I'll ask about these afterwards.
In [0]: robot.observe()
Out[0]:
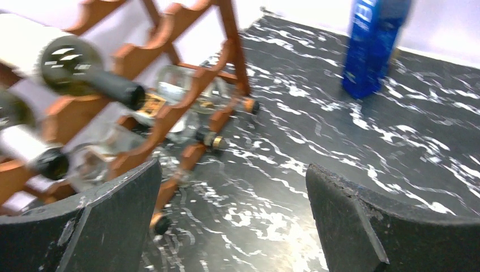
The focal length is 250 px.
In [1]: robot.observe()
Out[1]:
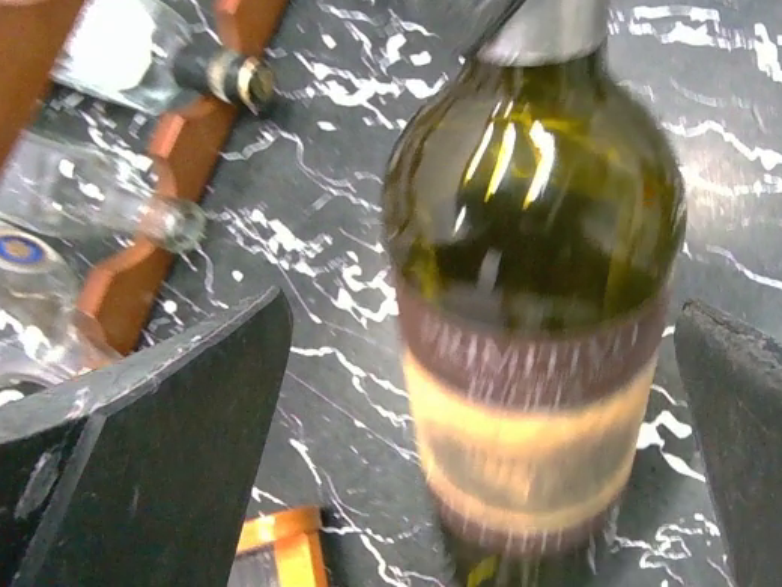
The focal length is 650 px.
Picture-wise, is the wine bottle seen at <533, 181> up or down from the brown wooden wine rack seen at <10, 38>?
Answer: down
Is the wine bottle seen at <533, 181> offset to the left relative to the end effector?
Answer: no
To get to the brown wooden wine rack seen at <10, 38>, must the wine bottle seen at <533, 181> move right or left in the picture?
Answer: left
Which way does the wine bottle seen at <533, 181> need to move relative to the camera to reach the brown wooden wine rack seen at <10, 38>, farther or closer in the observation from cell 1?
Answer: farther
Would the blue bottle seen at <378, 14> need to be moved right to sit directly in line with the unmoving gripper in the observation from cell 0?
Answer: no
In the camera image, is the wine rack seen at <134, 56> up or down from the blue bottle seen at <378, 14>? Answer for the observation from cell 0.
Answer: down
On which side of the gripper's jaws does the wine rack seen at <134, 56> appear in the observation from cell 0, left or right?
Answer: left
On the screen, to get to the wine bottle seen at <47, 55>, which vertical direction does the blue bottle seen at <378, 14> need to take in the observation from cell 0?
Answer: down
